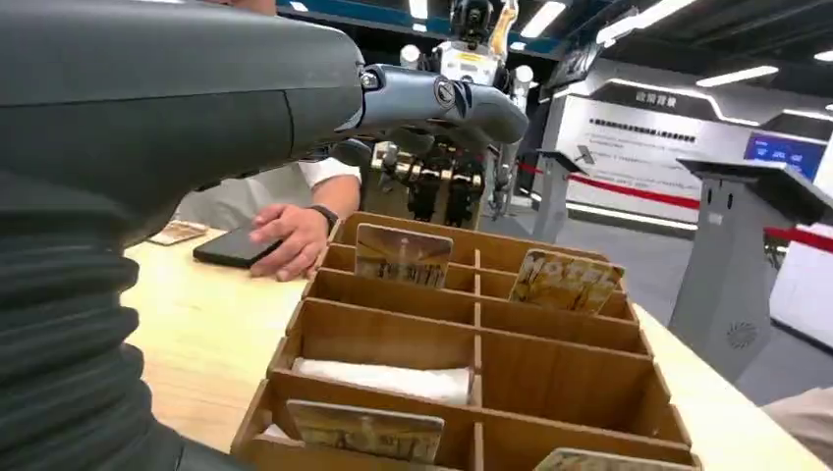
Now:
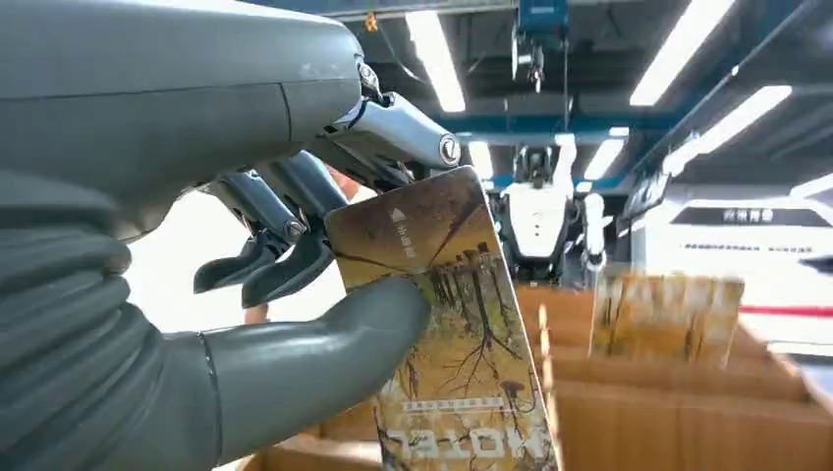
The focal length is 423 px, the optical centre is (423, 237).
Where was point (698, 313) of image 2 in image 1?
[589, 285]
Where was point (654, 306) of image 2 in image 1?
[561, 278]
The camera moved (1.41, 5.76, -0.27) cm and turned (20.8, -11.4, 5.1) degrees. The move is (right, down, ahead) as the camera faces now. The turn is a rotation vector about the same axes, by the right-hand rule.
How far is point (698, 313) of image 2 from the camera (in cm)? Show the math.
In image 1: (589, 285)
Lens distortion: small
Without the rotation = (589, 285) rotated by (-20.8, 11.4, -5.1) degrees = (737, 448)
Disparity in y = 448 − 313 = 135 px
Pixels from centre = 448 − 237 = 211 px
Depth = (focal length × move down − pixels from centre × move ahead) / disparity = (423 × 5.76 − 211 × (-0.27)) / 135 = (2436.48 − (-56.97)) / 135 = 2493.45 / 135 = 18.5 cm
